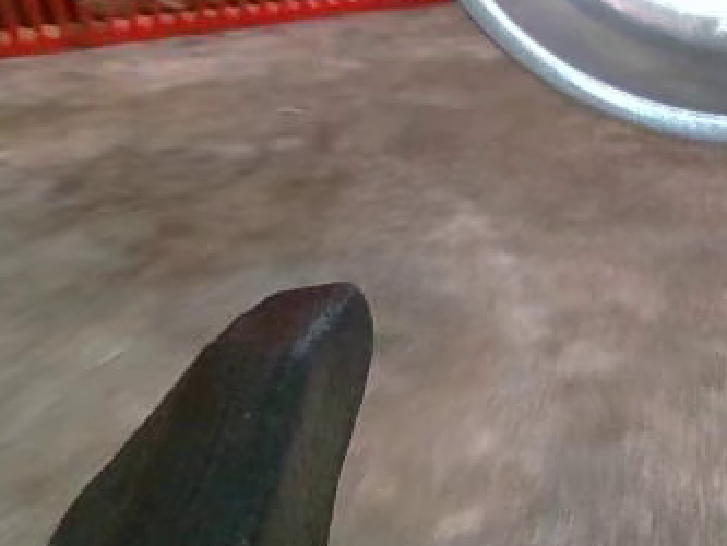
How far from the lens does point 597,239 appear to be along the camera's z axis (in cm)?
20.0

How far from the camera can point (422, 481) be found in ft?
0.46

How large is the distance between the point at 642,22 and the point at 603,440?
9.4 centimetres

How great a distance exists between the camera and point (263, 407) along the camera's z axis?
74 millimetres

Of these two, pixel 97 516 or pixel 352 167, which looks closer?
pixel 97 516

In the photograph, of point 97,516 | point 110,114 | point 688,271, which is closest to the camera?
point 97,516

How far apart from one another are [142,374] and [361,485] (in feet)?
0.17

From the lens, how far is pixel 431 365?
0.17m

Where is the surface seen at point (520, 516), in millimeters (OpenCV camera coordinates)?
(23, 36, 129)

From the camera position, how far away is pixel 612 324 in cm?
17.0

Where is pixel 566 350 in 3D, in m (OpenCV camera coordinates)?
(0.038, 0.015, 0.165)

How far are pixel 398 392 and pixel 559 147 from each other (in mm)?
124

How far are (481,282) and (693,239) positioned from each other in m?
0.05

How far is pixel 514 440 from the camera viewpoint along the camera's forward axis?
5.67 inches

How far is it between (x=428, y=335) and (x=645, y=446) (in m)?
0.05

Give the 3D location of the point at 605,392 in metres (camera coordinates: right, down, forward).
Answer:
(0.043, 0.021, 0.153)

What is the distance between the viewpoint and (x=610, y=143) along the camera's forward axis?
253 mm

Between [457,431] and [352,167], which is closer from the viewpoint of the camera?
[457,431]

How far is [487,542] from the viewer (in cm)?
12.6

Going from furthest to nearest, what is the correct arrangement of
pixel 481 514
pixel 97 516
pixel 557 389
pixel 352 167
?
1. pixel 352 167
2. pixel 557 389
3. pixel 481 514
4. pixel 97 516

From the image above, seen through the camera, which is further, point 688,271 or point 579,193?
point 579,193

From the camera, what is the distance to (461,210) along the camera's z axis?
223mm

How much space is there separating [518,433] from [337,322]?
0.201 ft
